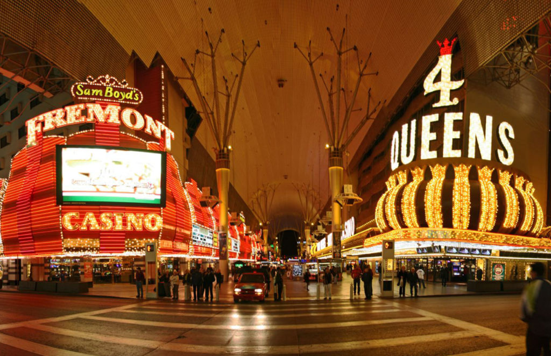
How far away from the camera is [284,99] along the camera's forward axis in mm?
61906

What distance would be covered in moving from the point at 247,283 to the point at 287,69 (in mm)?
34086

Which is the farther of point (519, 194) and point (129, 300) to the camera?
point (519, 194)

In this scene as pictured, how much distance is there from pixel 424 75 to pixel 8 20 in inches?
1223

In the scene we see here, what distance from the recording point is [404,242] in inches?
1441

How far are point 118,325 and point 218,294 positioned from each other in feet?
32.6

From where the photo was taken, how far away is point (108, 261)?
129 ft

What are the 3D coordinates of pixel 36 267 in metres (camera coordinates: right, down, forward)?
(-18.05, 6.77, 37.47)

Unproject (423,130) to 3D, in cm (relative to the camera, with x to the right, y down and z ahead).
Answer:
(1033, -328, 3453)

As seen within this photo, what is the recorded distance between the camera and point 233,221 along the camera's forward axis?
5516 cm

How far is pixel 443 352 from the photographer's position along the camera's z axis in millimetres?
10352

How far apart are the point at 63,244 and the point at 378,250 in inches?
1147

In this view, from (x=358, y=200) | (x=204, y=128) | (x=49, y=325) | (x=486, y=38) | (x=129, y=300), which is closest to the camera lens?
(x=49, y=325)

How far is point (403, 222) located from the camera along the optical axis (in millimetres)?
35375

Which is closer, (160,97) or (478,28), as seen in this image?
(478,28)

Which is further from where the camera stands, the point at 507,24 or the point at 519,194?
the point at 519,194

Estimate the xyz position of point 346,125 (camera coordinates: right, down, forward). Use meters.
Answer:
(5.68, -4.18, 39.47)

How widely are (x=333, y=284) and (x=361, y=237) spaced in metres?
20.7

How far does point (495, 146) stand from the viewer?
34344 mm

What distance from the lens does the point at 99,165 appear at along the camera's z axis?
35094 millimetres

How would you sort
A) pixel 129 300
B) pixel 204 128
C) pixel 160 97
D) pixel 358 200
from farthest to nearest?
pixel 204 128 > pixel 160 97 > pixel 358 200 > pixel 129 300

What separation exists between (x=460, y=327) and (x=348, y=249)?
54.6m

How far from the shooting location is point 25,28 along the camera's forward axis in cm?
2841
